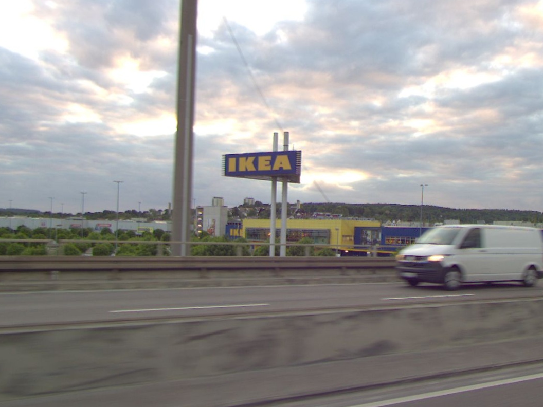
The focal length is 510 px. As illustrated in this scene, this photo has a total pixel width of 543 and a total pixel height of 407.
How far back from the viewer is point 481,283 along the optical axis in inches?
559

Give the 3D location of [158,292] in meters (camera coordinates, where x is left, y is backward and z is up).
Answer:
(2.72, -12.54, -2.09)

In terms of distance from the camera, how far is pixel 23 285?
12445 millimetres

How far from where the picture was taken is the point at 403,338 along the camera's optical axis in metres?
6.14

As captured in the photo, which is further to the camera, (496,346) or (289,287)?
(289,287)

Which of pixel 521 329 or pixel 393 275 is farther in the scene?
pixel 393 275

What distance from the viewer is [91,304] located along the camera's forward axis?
391 inches

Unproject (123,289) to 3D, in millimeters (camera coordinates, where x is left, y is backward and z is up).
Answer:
(3671, -13043, -2081)

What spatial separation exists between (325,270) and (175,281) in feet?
16.7

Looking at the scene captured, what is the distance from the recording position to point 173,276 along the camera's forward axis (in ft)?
47.5

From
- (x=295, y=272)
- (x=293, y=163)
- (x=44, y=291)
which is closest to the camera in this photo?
(x=44, y=291)

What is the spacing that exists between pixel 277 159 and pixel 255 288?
5834 centimetres

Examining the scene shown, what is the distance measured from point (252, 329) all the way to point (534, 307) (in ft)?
15.1

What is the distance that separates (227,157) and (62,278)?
208 ft

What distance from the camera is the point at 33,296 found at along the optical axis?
1144cm

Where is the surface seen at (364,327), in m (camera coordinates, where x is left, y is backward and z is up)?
(-1.12, -5.96, -1.44)

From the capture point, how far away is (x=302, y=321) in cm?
563

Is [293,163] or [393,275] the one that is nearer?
[393,275]

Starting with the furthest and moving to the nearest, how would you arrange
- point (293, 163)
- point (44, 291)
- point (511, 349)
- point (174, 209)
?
point (293, 163)
point (174, 209)
point (44, 291)
point (511, 349)

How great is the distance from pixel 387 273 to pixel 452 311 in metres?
11.1

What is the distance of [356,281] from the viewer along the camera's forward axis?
16.3 meters

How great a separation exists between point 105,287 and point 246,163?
61655mm

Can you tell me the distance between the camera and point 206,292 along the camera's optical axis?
12375 millimetres
